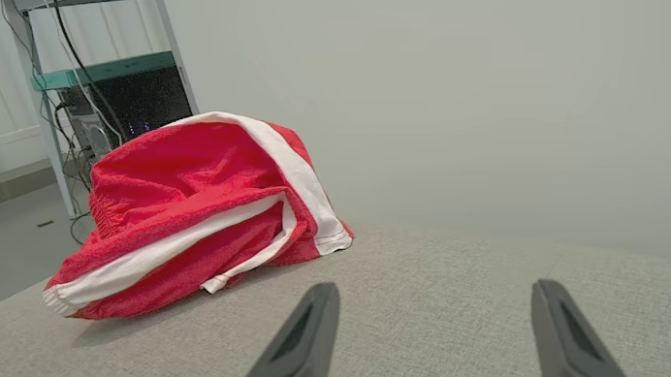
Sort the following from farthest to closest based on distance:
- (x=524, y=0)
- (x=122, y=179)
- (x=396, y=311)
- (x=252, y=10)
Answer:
(x=252, y=10)
(x=524, y=0)
(x=122, y=179)
(x=396, y=311)

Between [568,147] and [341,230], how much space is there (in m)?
0.348

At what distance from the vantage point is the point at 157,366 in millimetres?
315

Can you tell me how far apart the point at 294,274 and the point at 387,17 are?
1.470ft

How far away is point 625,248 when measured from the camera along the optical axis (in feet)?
1.925

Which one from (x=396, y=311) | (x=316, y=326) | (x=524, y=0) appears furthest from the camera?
(x=524, y=0)

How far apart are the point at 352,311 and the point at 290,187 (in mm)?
132

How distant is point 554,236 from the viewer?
0.651m

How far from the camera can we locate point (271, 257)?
395 mm

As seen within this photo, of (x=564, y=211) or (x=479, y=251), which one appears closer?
(x=479, y=251)

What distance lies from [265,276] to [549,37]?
0.437 metres

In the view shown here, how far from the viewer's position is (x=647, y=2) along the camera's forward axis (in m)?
0.480

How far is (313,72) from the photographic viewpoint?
827 millimetres

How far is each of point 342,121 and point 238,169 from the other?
1.309 ft

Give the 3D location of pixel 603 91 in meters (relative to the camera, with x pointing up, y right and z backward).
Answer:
(0.119, 0.321, -0.539)

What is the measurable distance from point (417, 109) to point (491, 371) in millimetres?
529

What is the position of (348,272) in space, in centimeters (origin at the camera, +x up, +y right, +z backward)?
(-6.7, 1.0, -38.1)

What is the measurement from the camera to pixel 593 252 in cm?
35.0

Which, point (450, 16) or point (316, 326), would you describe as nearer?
point (316, 326)

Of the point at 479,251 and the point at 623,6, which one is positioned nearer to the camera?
the point at 479,251

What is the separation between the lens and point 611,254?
0.340 meters

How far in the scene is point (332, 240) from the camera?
42.7 centimetres

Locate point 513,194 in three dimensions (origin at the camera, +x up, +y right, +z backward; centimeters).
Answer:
(-0.8, 25.7, -67.0)
